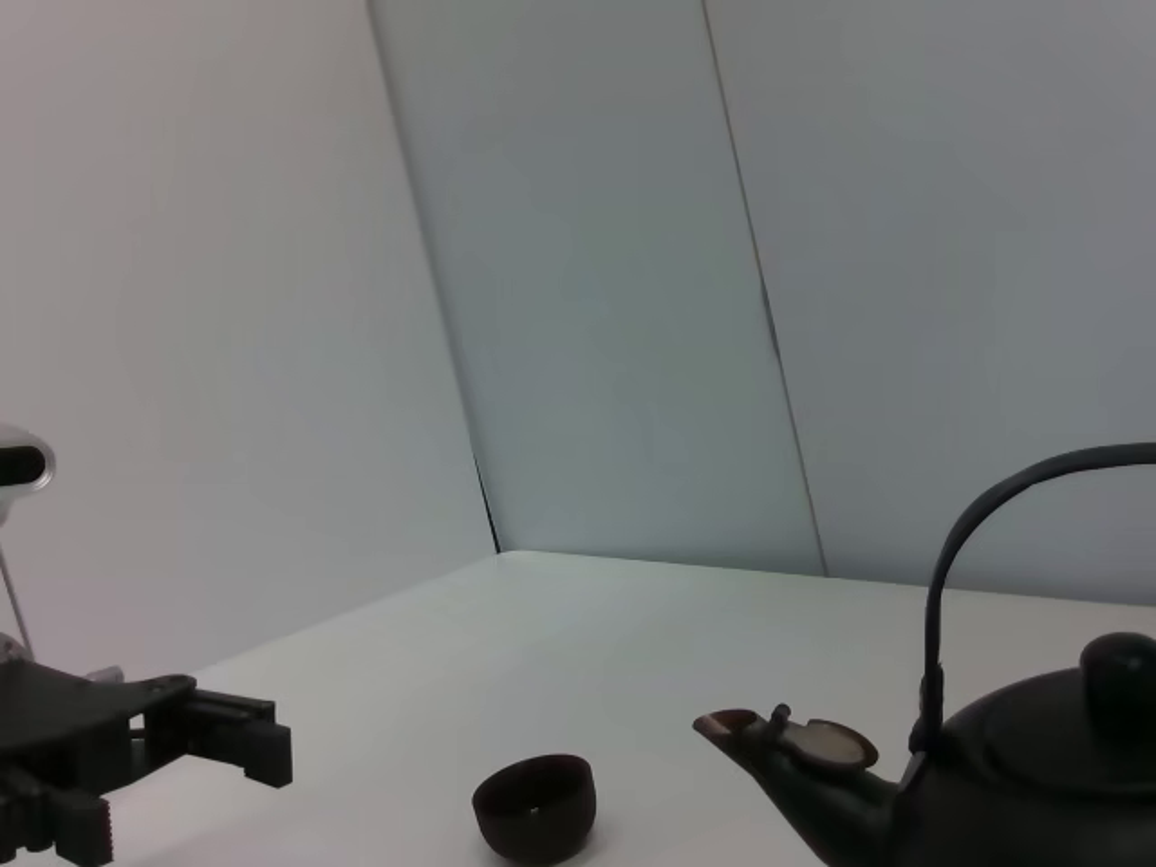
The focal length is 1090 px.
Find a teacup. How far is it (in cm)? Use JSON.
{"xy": [535, 804], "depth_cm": 46.9}
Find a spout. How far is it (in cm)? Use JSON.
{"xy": [777, 737], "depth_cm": 30.5}
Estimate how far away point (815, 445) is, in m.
0.738
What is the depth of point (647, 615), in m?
0.752
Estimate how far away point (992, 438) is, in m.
0.637
